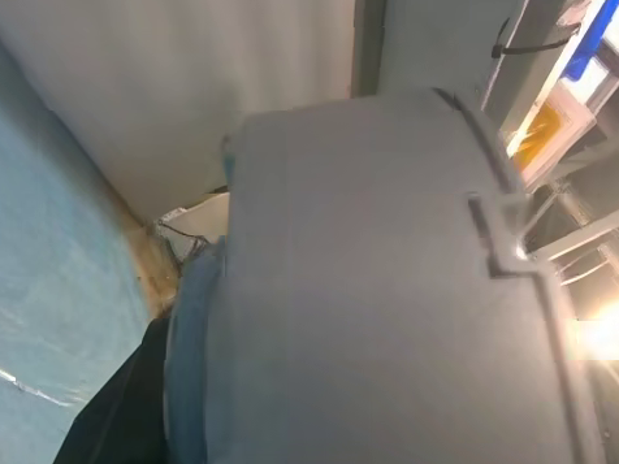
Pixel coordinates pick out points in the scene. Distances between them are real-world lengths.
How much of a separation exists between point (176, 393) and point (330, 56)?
846mm

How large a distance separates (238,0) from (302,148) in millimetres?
680

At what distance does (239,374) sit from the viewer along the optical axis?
0.203 feet

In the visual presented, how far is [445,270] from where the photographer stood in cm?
6.4

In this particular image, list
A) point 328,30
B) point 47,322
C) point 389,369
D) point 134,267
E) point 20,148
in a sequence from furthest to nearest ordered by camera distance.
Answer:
point 328,30, point 134,267, point 20,148, point 47,322, point 389,369

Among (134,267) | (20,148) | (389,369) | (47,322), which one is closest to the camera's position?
(389,369)

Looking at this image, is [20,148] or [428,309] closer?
[428,309]

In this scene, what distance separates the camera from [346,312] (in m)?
0.062

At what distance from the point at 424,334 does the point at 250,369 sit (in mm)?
21

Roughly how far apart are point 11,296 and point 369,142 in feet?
0.960

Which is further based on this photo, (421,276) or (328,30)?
(328,30)

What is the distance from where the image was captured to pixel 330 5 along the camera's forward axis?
76.0cm

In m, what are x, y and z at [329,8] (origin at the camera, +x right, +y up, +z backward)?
(0.028, 0.326, -0.763)

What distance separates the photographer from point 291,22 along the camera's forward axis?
2.474 ft

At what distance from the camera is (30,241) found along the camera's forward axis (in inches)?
14.43

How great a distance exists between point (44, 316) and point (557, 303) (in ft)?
1.103

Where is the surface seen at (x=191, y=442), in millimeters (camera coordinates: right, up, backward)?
(-15, -27, -63)

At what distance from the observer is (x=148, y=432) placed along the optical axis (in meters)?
0.064

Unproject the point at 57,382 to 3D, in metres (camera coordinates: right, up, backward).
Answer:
(-0.152, -0.091, -0.296)

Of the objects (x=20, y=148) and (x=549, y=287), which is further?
(x=20, y=148)

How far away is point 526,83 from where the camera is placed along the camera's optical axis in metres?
0.373

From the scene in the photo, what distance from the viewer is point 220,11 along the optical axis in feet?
2.235
